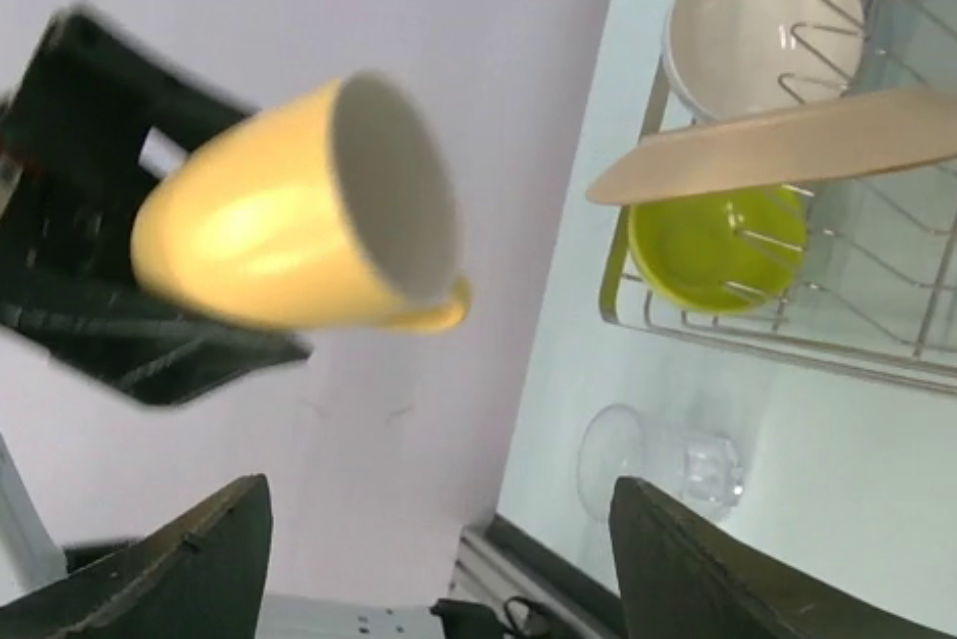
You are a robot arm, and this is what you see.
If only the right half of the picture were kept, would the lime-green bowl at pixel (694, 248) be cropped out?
no
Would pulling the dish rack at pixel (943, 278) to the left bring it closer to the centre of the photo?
yes
